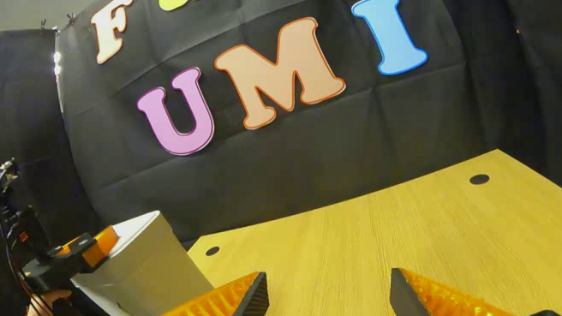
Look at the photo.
Operator: the depth at the spot at (x=200, y=71)?
Robot: 924 millimetres.
Operator: Which one is closer up, the spot at (x=507, y=282) or the spot at (x=133, y=199)?
Robot: The spot at (x=507, y=282).
Operator: How far from the camera would you say the spot at (x=492, y=73) is?
Robot: 683 millimetres.
Operator: how far away is the spot at (x=231, y=118) from the camera in this shot
Robot: 947 millimetres.
Operator: How far back from the lens is the spot at (x=137, y=147)?
Robot: 1080 millimetres.
